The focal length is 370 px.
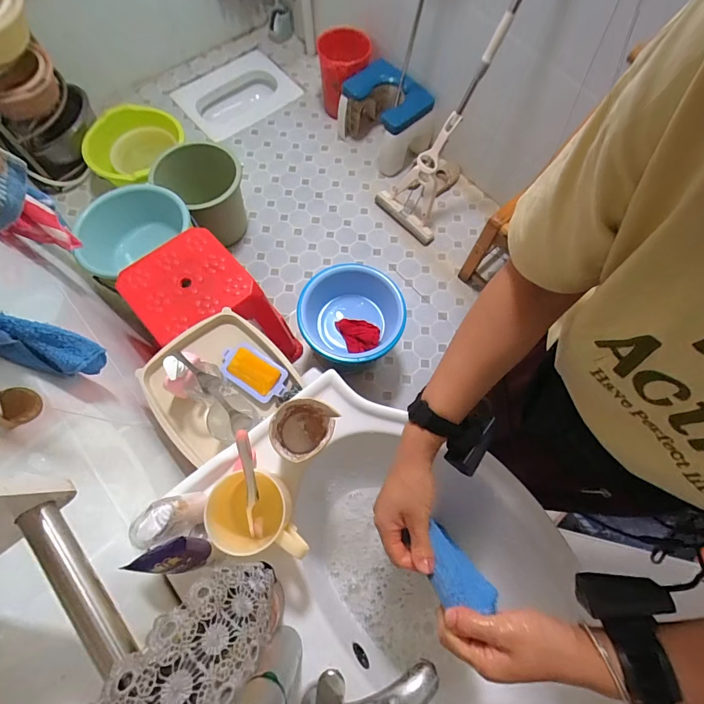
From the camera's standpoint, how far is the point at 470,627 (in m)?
0.336

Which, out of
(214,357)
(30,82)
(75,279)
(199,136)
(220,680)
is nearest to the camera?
(220,680)

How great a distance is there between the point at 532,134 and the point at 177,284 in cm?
136.5

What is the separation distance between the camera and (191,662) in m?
0.197

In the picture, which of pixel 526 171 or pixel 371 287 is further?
pixel 526 171

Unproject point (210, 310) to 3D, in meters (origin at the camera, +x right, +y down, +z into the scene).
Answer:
(-0.351, -0.105, 0.916)

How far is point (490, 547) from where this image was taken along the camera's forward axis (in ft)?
1.638

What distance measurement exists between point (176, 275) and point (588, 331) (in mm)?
936

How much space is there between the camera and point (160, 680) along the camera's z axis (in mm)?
190

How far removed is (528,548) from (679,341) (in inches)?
13.64

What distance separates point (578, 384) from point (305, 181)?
1.516 meters

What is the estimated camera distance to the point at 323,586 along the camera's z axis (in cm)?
52.2

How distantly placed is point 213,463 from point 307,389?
15.5 cm

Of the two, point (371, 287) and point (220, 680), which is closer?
point (220, 680)

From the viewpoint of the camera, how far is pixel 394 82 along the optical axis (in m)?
1.577

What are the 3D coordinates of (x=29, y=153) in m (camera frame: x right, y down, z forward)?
(-1.185, -0.729, 1.351)

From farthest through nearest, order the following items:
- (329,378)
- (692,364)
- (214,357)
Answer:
(214,357)
(329,378)
(692,364)

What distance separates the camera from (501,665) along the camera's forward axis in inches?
12.80

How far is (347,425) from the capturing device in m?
0.517

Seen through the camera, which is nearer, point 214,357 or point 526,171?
point 214,357

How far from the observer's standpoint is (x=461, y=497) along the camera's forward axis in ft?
1.693

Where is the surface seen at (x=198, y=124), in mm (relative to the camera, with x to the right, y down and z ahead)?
(-720, -1065, 1725)

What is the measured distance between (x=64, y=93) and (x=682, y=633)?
209.7cm
